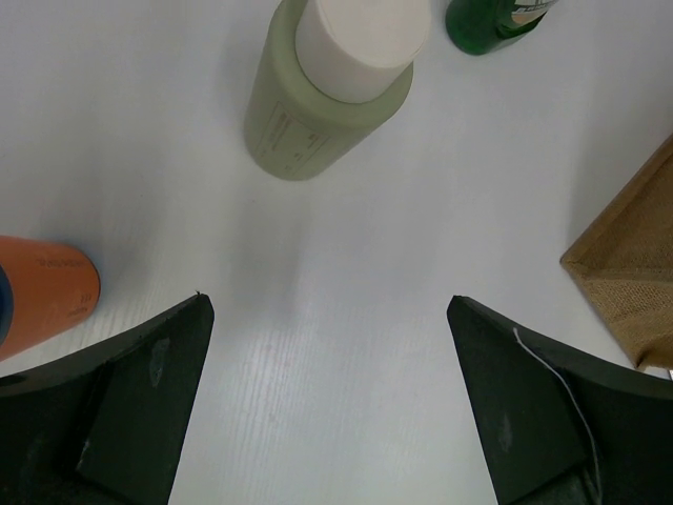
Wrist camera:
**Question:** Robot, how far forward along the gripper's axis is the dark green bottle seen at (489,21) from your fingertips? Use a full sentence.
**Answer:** Looking down the gripper's axis, the fingertips are behind the dark green bottle seen at (489,21) by 24.5 centimeters.

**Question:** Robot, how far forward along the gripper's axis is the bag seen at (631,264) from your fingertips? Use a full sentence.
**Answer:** Looking down the gripper's axis, the fingertips are behind the bag seen at (631,264) by 12.8 centimeters.

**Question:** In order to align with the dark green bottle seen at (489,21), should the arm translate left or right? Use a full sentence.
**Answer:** Compared with the jaws, the dark green bottle seen at (489,21) is off to the right.

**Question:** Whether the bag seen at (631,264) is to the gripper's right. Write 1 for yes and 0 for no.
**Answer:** 1

